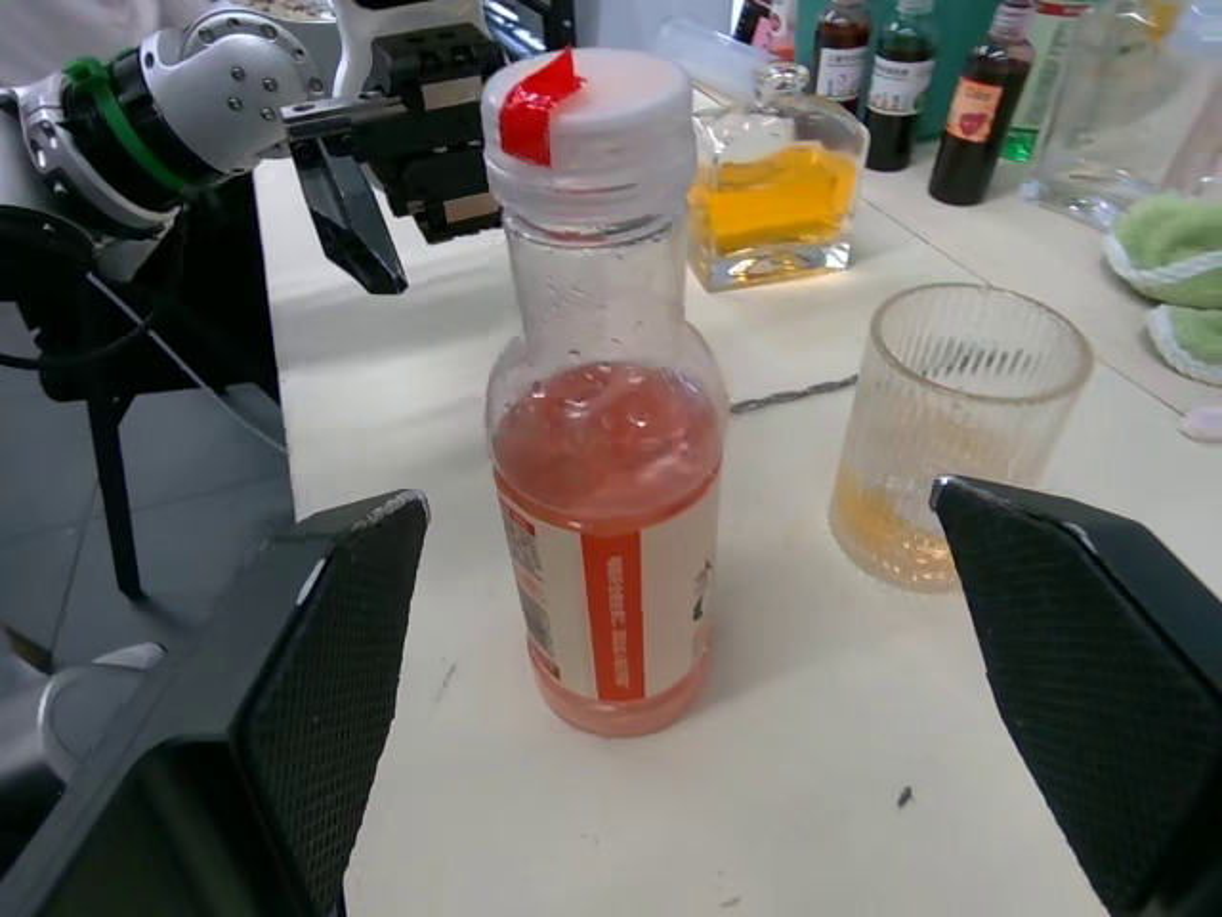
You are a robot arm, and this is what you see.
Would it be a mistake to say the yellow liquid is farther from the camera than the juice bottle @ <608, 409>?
No.
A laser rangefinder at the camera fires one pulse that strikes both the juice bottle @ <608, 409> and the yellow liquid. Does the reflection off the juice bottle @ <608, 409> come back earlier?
Yes.
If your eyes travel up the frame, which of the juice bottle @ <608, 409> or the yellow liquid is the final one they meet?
The yellow liquid.
